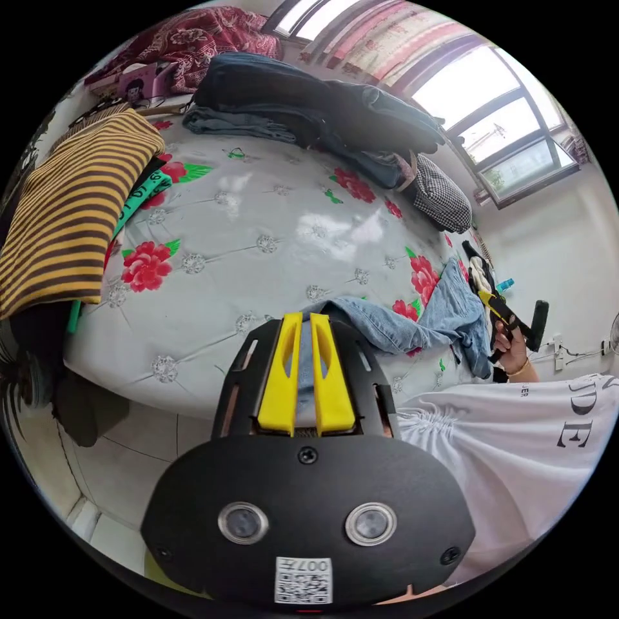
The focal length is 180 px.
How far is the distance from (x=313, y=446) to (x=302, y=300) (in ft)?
0.804

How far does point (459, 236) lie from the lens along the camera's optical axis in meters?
0.927

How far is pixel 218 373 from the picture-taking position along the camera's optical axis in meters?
0.203

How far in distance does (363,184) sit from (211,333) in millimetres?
590

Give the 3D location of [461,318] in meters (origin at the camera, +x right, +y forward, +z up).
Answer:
(0.530, 0.508, -0.009)

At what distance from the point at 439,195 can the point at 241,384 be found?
2.482ft

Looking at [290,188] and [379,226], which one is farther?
[379,226]

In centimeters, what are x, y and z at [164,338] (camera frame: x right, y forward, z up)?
(-18.1, 18.0, -2.8)

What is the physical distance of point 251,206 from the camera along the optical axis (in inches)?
11.02

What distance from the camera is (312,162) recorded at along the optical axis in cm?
39.1

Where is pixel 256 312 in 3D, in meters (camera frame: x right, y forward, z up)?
(-0.075, 0.245, 0.005)

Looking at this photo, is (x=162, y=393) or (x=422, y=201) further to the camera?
(x=422, y=201)

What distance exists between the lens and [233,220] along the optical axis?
10.22 inches

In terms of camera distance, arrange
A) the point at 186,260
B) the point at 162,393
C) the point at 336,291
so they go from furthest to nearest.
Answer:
the point at 336,291 > the point at 186,260 > the point at 162,393

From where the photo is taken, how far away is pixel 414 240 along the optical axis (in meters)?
0.516

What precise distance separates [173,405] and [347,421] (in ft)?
0.761

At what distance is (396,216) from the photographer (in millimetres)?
504

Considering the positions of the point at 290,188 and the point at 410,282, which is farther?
the point at 410,282

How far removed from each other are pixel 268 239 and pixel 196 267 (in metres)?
0.123

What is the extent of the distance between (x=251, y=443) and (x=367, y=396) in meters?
0.049

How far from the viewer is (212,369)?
0.200m

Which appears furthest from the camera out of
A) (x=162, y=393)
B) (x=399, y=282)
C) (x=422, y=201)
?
(x=422, y=201)

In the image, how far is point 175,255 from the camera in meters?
0.207
